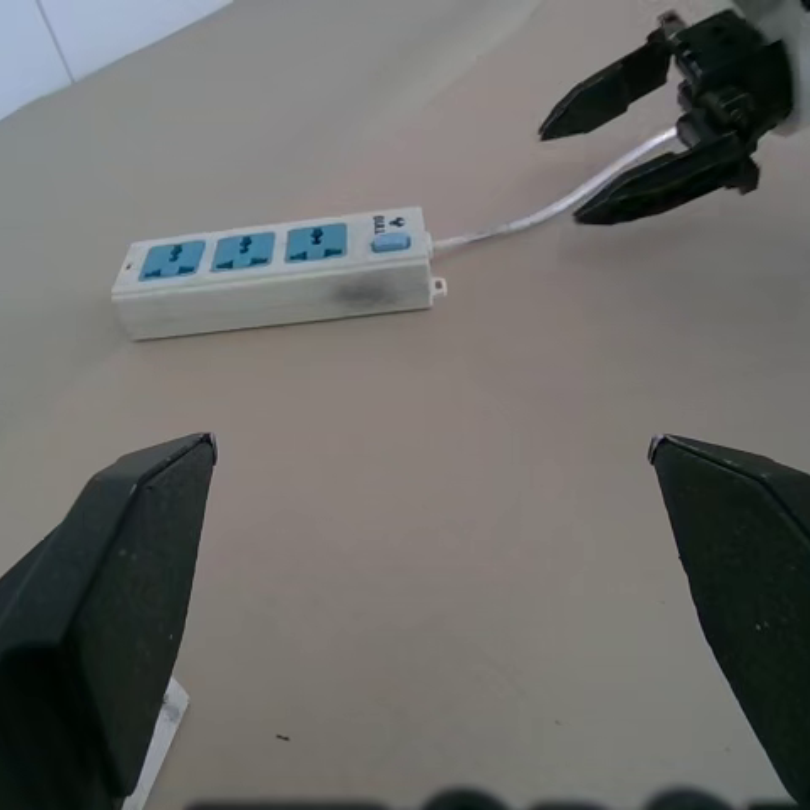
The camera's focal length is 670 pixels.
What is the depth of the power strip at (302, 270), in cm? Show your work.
Real span ≈ 17.2 cm
Endpoints: (113, 293), (431, 256)
Span in pixels = √((431 − 113)² + (293 − 256)²) = 320 px
Depth = focal length × real span / span in pixels = 670 × 17.2 / 320 = 36.0 cm
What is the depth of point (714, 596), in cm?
8.6
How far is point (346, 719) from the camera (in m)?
0.218
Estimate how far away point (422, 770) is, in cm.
20.5
